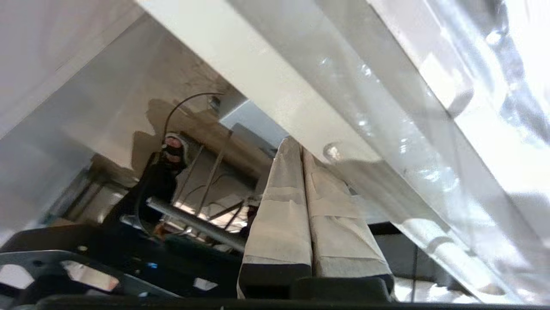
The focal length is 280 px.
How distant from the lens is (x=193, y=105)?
1.097 metres

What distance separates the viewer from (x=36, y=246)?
0.531ft

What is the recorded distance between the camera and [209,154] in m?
1.316

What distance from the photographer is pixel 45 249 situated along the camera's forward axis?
161mm
